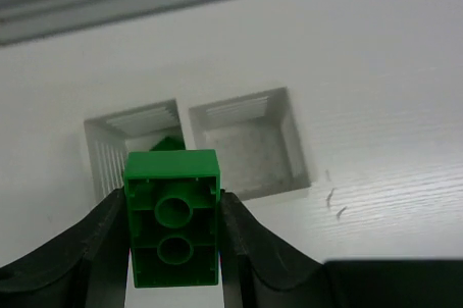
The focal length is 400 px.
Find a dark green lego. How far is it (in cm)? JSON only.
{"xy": [170, 185], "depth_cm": 12.9}
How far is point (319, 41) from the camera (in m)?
0.395
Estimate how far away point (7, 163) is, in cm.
42.1
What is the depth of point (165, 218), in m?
0.128
